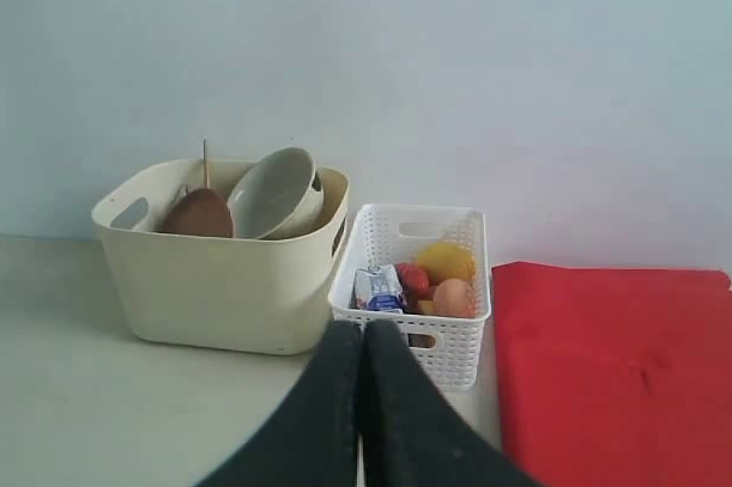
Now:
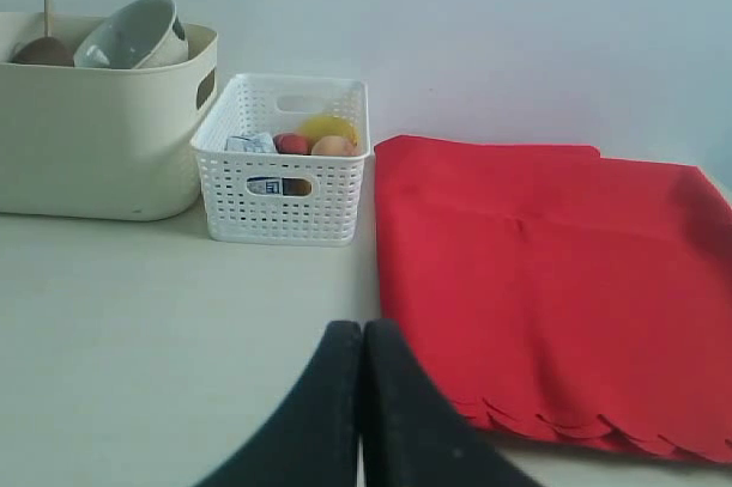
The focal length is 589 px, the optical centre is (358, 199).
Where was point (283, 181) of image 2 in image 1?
[409, 335]
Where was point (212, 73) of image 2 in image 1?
[344, 220]
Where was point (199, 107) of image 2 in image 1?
[333, 254]
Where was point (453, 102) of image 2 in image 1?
[571, 227]
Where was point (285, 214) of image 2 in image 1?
hidden
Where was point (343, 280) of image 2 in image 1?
hidden
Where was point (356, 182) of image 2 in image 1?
[477, 337]
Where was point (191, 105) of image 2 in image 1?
[327, 259]
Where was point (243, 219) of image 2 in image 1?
hidden
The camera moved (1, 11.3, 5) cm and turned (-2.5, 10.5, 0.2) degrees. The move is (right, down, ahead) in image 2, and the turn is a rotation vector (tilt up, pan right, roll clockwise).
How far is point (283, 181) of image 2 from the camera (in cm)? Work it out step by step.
In image 1: (409, 335)
Lens distortion: small
Corrected for the turn = (409, 335) rotated by (2.5, -10.5, -0.2) degrees = (301, 308)
Disparity in y = 308 − 181 = 127 px
Pixels from centre = 308 − 199 = 109 px
Depth = (focal length × move down − pixels from centre × move ahead) / disparity = (589 × 11.3 − 109 × 5) / 127 = (6655.7 − 545) / 127 = 6110.7 / 127 = 48.1 cm
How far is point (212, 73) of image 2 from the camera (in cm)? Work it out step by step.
In image 1: (344, 220)
Lens distortion: small
Corrected for the turn = (344, 220) rotated by (2.5, -10.5, -0.2) degrees = (234, 195)
Disparity in y = 195 − 73 = 122 px
Pixels from centre = 195 − 199 = -4 px
Depth = (focal length × move down − pixels from centre × move ahead) / disparity = (589 × 11.3 − (-4) × 5) / 122 = (6655.7 − (-20)) / 122 = 6675.7 / 122 = 54.7 cm
